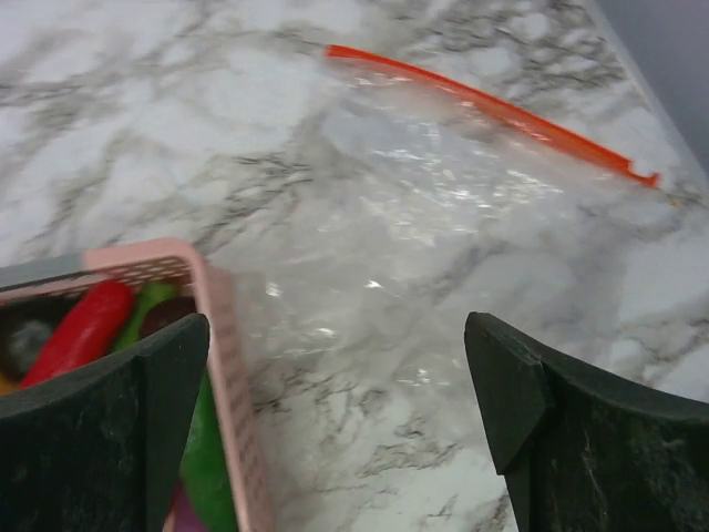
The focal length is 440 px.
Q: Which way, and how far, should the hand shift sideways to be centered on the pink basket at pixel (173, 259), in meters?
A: Left: 0.097 meters
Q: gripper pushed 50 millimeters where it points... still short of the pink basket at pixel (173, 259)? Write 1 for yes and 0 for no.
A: 1
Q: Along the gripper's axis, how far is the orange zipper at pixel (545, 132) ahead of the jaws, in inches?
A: ~8.0 inches
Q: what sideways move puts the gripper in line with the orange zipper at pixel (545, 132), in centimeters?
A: Right: 15.3 centimeters
